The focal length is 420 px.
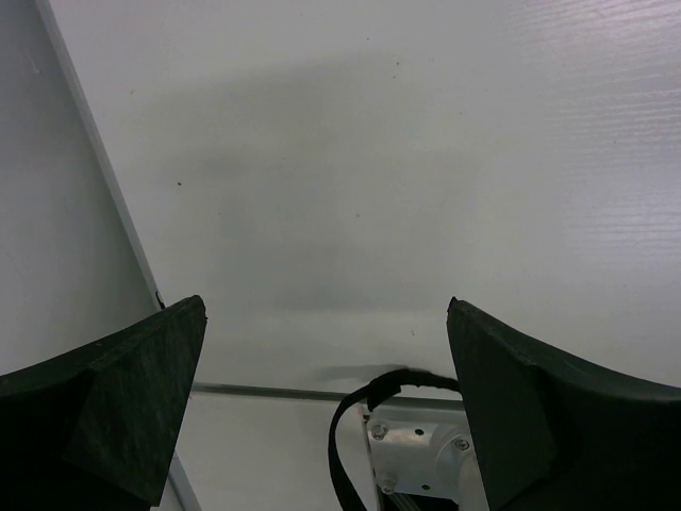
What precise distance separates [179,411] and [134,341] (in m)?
0.04

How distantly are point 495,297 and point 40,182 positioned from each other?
0.33 metres

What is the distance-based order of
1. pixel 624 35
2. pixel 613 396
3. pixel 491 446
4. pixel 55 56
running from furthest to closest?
pixel 55 56
pixel 624 35
pixel 491 446
pixel 613 396

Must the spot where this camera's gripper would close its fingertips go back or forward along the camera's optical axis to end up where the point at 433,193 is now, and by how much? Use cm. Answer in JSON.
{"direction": "forward", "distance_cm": 8.6}

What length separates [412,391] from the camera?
0.29m

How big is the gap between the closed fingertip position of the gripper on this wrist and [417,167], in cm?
11.6

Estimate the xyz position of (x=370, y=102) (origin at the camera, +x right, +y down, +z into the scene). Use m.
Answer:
(0.014, -0.082, 0.223)

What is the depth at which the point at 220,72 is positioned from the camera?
237 millimetres

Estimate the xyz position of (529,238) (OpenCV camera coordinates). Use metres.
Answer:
(0.103, -0.009, 0.232)

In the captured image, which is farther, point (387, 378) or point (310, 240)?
point (387, 378)

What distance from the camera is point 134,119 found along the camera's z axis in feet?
0.87

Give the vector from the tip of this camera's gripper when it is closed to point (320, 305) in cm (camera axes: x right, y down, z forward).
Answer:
(-1.0, 1.5, 14.0)

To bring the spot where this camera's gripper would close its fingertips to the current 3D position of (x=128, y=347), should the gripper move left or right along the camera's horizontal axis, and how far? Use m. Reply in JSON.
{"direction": "left", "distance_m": 0.044}

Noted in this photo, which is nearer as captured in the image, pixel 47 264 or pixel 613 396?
pixel 613 396

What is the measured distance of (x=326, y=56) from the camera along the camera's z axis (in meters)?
0.22

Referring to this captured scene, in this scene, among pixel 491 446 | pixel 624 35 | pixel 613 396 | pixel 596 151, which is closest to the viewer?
pixel 613 396

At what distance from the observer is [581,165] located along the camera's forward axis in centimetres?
20.9

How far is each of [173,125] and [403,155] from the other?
0.14 m

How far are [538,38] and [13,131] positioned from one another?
334 mm

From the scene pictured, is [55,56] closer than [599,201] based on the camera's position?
No

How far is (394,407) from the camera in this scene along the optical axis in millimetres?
300

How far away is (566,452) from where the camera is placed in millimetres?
71

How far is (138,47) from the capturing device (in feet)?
0.80

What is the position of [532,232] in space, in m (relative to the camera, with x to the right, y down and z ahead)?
(0.104, -0.013, 0.230)

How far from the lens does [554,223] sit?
224mm

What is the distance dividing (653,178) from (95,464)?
0.814ft

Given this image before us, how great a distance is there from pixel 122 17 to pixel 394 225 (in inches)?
7.80
